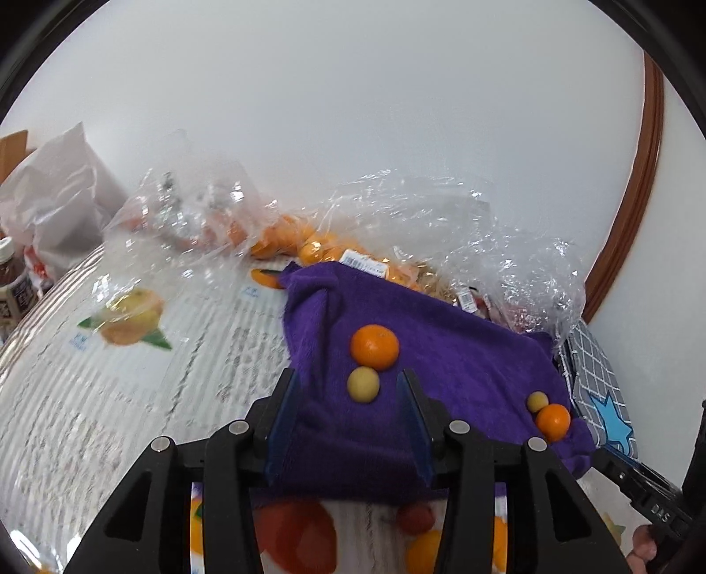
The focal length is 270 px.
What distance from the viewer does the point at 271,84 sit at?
0.286 metres

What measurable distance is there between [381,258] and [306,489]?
285 mm

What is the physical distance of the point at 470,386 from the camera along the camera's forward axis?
252 mm

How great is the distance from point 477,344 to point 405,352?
0.412 ft

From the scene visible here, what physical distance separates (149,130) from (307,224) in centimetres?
33.7

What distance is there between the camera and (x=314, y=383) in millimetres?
163

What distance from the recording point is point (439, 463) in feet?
0.212

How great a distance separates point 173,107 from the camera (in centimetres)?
27.4

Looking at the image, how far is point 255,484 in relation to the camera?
65 mm

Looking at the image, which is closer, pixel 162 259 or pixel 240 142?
pixel 162 259

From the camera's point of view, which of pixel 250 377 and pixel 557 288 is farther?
pixel 557 288

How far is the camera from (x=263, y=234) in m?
0.296

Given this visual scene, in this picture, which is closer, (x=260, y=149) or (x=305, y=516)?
(x=305, y=516)

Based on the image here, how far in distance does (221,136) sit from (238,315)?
29.8 centimetres

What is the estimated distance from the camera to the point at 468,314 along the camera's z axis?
0.318m

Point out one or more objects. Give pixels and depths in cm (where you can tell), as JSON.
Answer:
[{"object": "small yellow-green fruit", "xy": [363, 384], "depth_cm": 18.5}, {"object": "purple towel", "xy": [463, 366], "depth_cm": 27.5}, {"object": "small yellow fruit", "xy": [538, 401], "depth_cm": 23.8}, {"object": "lace tablecloth", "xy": [132, 375]}, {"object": "orange mandarin", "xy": [374, 346], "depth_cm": 21.3}, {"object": "bottle", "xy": [15, 282]}]

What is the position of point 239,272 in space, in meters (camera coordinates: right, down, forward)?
(-0.117, -0.035, 0.272)

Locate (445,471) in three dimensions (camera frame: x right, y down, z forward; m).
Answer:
(0.026, 0.046, 0.061)
